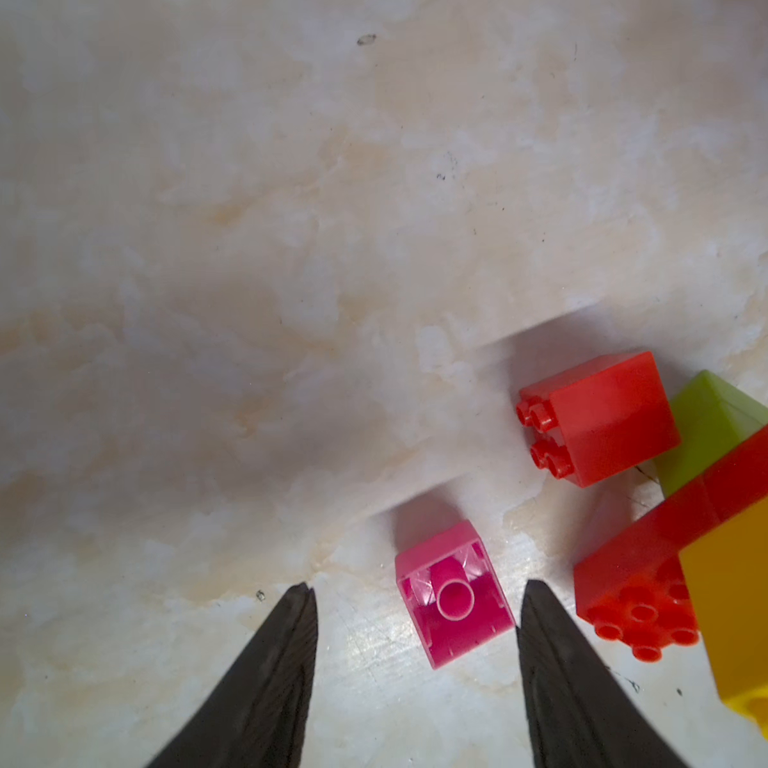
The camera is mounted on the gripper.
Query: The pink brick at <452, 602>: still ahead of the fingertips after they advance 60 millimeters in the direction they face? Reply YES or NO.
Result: NO
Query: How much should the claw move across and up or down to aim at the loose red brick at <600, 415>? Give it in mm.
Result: 63 millimeters right, 10 millimeters up
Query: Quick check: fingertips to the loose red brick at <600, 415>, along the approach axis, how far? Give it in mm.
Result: 60 millimeters
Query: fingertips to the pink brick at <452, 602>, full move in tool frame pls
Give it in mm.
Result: 15 millimeters right, 48 millimeters down, 37 millimeters forward
